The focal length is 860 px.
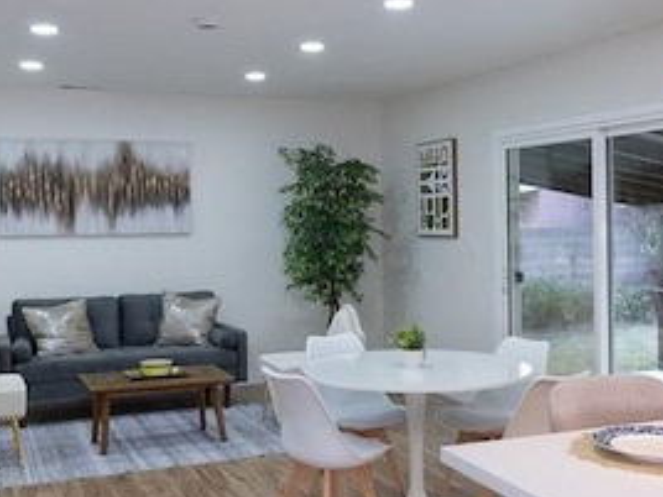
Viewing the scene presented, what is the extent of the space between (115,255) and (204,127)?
1.29 meters

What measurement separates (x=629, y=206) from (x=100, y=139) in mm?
4099

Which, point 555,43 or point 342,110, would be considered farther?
point 342,110

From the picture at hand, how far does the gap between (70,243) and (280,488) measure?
127 inches

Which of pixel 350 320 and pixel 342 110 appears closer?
pixel 350 320

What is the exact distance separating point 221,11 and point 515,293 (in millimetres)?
2969

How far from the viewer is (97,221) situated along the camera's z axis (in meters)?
6.93

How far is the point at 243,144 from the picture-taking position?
7.35 meters

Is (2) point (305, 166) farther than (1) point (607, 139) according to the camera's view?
Yes

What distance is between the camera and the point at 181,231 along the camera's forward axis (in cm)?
718

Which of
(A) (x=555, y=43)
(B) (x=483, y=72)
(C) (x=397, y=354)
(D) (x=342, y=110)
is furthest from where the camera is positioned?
(D) (x=342, y=110)

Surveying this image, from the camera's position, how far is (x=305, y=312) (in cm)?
760

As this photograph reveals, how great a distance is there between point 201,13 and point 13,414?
2.46m

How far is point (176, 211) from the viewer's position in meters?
7.16

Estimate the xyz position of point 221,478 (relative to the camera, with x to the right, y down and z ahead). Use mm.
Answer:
(-599, 1256, 4732)

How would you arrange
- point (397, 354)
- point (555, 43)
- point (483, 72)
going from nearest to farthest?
1. point (397, 354)
2. point (555, 43)
3. point (483, 72)

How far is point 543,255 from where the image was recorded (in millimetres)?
5823

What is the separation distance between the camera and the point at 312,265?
22.6 feet

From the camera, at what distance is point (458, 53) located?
539 cm

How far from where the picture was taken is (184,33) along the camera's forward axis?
476 centimetres

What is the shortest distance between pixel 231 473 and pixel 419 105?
3.59m

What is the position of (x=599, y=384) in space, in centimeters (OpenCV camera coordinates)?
(76, 38, 243)

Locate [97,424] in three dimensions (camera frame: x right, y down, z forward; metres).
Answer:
(-1.47, 1.11, 5.47)
